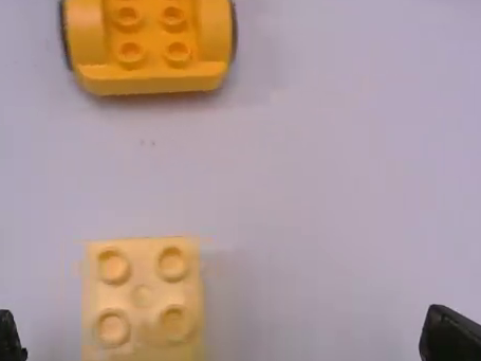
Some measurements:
With the gripper as reference, the loose brick sits to the left.
The loose brick lies ahead of the gripper tips, along the gripper axis, by 0.9 cm.
